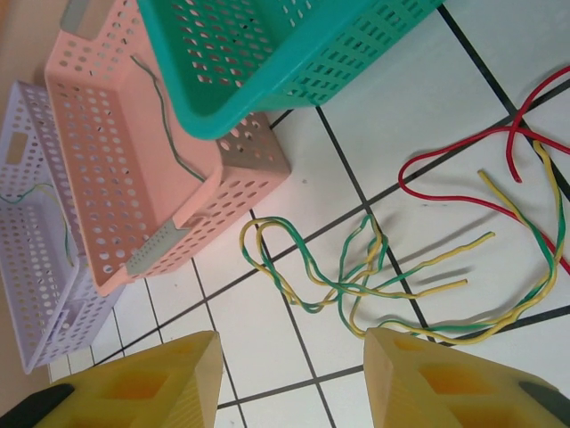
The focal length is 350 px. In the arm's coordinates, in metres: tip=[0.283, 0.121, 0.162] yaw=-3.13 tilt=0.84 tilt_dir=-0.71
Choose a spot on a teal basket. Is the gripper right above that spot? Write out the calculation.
Teal basket: pixel (236, 58)
Where the gripper would land: (453, 283)
Gap right in the picture ≈ -0.118 m
Gap up in the picture ≈ 0.153 m
Picture right, in the arm's axes = (cos(yaw), sin(yaw)) = (cos(-3.13), sin(-3.13)) = (-1.000, -0.012)
Picture up, in the arm's axes = (-sin(yaw), cos(yaw)) = (0.012, -1.000)
Move = gap right × picture right + gap up × picture up = -0.118 × (-1.000, -0.012) + 0.153 × (0.012, -1.000) = (0.120, -0.152) m
New position = tip + move = (0.283, 0.121) + (0.120, -0.152) = (0.403, -0.031) m
Distance to move = √(0.120² + (-0.152)²) = 0.194 m
Lined up (within 0.02 m)? 0.194 ≥ 0.02, so no
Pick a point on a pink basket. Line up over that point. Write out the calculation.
Pink basket: pixel (147, 214)
Where the gripper would land: (453, 283)
Gap right in the picture ≈ -0.320 m
Gap up in the picture ≈ 0.057 m
Picture right, in the arm's axes = (cos(yaw), sin(yaw)) = (cos(-3.13), sin(-3.13)) = (-1.000, -0.012)
Picture up, in the arm's axes = (-sin(yaw), cos(yaw)) = (0.012, -1.000)
Move = gap right × picture right + gap up × picture up = -0.320 × (-1.000, -0.012) + 0.057 × (0.012, -1.000) = (0.321, -0.053) m
New position = tip + move = (0.283, 0.121) + (0.321, -0.053) = (0.604, 0.068) m
Distance to move = √(0.321² + (-0.053)²) = 0.325 m
Lined up before moving (within 0.02 m)? 0.325 ≥ 0.02, so no
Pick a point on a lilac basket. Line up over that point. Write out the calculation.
Lilac basket: pixel (58, 311)
Where the gripper would land: (453, 283)
Gap right in the picture ≈ -0.406 m
Gap up in the picture ≈ -0.053 m
Picture right, in the arm's axes = (cos(yaw), sin(yaw)) = (cos(-3.13), sin(-3.13)) = (-1.000, -0.012)
Picture up, in the arm's axes = (-sin(yaw), cos(yaw)) = (0.012, -1.000)
Move = gap right × picture right + gap up × picture up = -0.406 × (-1.000, -0.012) + (-0.053) × (0.012, -1.000) = (0.405, 0.058) m
New position = tip + move = (0.283, 0.121) + (0.405, 0.058) = (0.688, 0.179) m
Distance to move = √(0.405² + 0.058²) = 0.409 m
Lined up before moving (within 0.02 m)? 0.409 ≥ 0.02, so no
